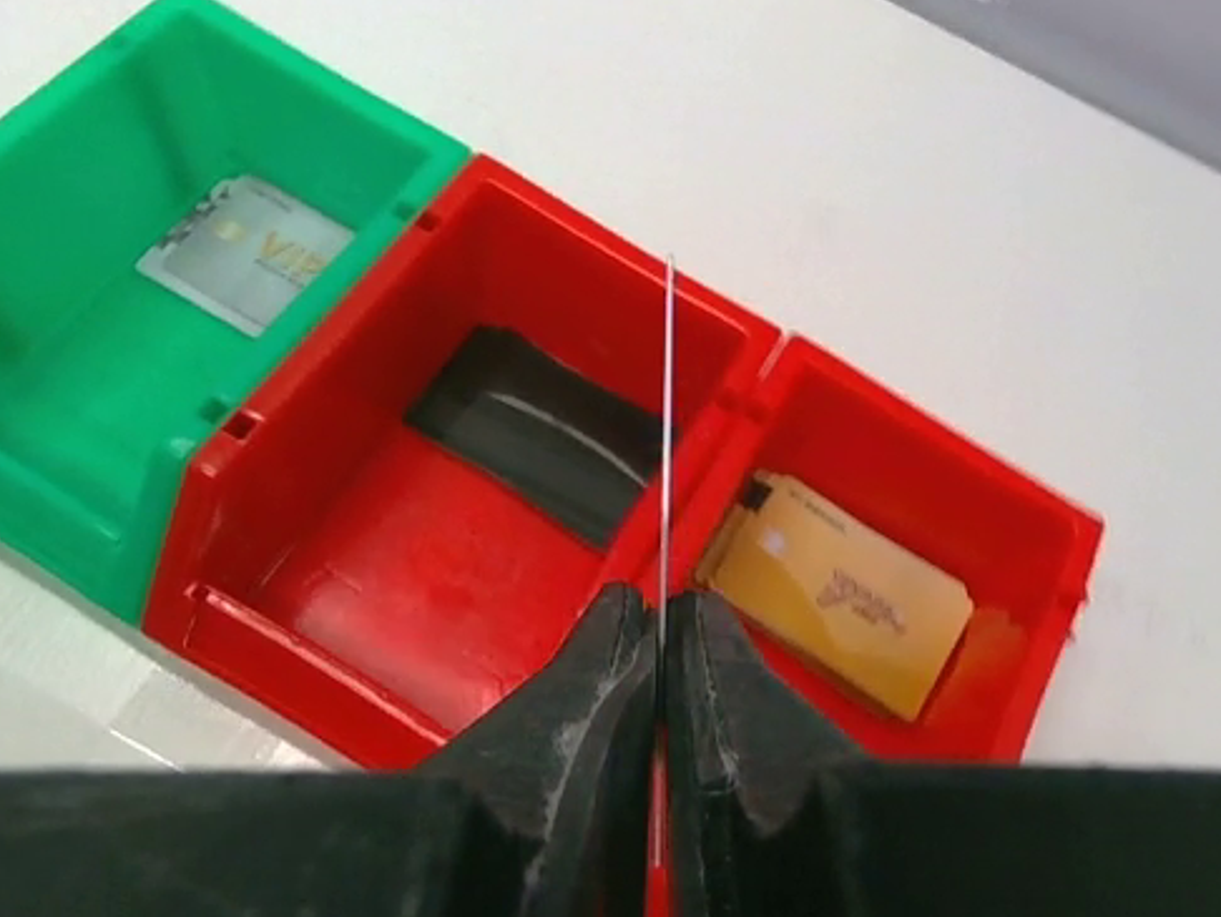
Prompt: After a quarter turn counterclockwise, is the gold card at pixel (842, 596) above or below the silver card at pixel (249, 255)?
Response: above

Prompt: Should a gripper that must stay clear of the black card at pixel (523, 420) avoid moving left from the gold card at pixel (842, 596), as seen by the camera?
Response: yes

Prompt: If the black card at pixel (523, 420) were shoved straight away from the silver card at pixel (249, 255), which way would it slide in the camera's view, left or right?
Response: right

